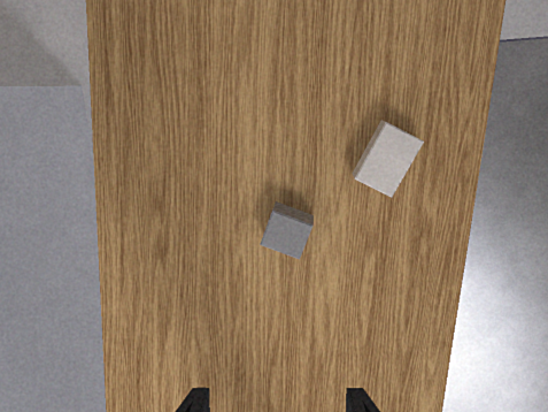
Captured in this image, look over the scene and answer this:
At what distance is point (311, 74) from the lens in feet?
1.333

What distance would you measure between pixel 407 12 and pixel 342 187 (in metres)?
0.160

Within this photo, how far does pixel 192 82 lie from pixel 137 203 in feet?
0.423

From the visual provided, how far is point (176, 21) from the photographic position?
40.5cm

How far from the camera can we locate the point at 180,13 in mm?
403

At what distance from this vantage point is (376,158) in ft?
1.286

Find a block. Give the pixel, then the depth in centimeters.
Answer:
(287,230), 40.9 centimeters

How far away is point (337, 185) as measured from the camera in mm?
430

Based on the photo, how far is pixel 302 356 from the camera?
0.478 meters

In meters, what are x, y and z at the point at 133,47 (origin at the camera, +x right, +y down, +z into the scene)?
(-0.126, -0.142, 0.414)

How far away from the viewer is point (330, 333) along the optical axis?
1.537ft

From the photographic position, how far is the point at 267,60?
40.7 cm

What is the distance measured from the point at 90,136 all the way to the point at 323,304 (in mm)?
850

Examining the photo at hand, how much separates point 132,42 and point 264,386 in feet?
1.199

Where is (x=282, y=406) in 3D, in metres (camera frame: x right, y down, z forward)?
(0.009, 0.214, 0.495)
